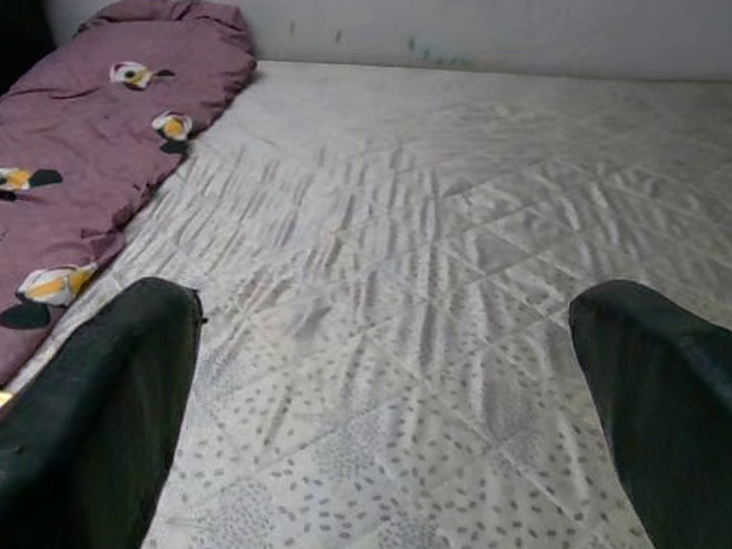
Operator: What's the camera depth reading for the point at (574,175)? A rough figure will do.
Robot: Depth: 97 cm.
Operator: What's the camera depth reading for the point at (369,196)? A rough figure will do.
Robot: Depth: 90 cm.
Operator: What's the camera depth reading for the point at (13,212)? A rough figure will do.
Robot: Depth: 82 cm.
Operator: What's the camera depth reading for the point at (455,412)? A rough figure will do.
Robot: Depth: 56 cm.
